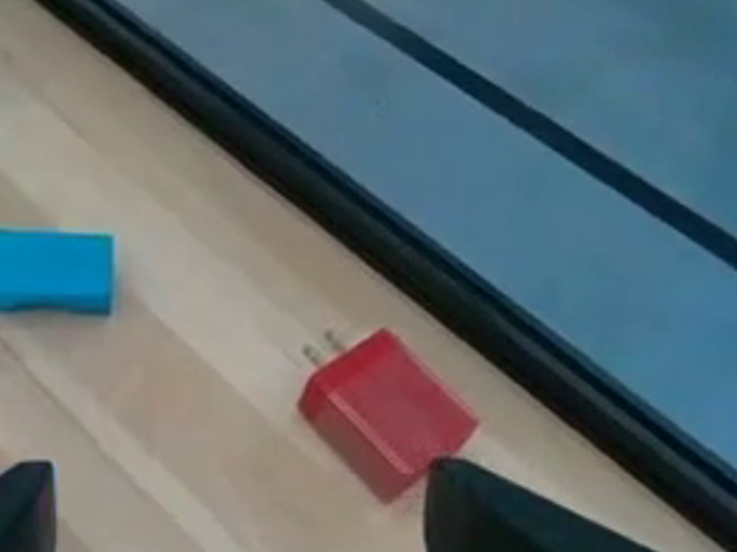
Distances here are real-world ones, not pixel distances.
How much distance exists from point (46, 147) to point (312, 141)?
1344mm

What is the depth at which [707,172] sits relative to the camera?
1989mm

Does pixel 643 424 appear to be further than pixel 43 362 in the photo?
Yes

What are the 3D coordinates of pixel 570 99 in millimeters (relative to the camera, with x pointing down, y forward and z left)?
(-360, 2040, -399)

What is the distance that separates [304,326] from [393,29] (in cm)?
174.4

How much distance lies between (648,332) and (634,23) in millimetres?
907

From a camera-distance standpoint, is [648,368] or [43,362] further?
[648,368]

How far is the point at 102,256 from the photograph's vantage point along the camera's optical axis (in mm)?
391

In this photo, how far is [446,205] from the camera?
174.8cm

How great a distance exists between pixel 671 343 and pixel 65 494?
4.814 ft

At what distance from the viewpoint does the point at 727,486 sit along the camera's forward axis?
15.81 inches

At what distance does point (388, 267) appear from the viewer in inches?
17.41

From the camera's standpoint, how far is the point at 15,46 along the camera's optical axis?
487mm

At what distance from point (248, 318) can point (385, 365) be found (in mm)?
69

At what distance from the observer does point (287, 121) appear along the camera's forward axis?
1792mm

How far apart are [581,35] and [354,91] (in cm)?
59.1

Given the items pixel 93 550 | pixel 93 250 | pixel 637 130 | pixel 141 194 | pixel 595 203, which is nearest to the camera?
pixel 93 550

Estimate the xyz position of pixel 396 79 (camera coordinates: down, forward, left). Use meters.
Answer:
(-0.400, 1.954, -0.046)

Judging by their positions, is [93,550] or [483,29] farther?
[483,29]

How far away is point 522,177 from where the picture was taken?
1.850 meters

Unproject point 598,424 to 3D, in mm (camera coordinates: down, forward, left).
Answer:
(64, 413, -95)

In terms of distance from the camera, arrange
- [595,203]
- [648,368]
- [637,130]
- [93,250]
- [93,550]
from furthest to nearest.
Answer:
[637,130] > [595,203] > [648,368] > [93,250] > [93,550]

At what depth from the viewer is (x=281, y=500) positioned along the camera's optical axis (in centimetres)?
35.8
